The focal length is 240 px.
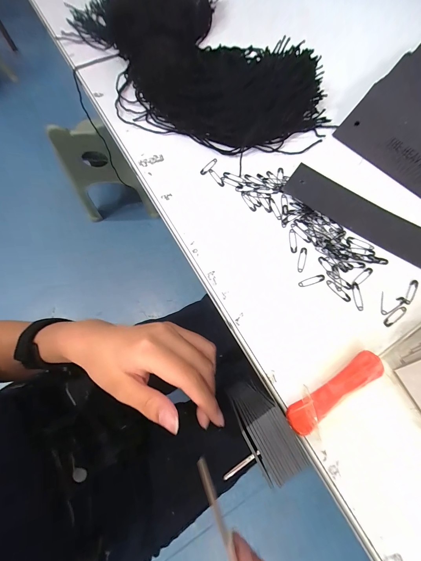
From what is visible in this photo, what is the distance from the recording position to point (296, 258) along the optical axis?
172 mm

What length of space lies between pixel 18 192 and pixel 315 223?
4.930 feet

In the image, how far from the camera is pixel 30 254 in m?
1.376

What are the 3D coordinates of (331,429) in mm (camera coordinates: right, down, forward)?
(69, 85, 139)

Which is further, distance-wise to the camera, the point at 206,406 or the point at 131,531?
the point at 131,531

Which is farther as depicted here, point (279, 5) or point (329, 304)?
point (279, 5)

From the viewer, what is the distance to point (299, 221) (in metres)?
0.180

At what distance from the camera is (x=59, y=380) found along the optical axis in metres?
0.318

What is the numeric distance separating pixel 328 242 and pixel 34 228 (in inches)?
60.39

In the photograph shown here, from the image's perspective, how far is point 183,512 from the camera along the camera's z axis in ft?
1.233

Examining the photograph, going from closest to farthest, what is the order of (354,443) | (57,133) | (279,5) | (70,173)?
(354,443) → (279,5) → (57,133) → (70,173)

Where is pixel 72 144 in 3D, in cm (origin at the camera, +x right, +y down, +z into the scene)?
(-39.2, -38.4, 69.1)

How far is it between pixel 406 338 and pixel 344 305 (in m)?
0.040

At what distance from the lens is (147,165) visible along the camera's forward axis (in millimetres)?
195

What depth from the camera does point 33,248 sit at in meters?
1.363

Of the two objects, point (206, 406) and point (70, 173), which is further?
point (70, 173)

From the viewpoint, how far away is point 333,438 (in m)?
0.137

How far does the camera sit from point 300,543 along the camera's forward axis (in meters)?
0.787

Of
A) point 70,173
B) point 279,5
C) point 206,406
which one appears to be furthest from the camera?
point 70,173

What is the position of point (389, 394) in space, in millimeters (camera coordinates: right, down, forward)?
(106, 67, 144)

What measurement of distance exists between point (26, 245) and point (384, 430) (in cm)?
169.7

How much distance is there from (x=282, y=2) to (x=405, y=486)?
471 millimetres

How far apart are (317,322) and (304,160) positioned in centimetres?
13.1
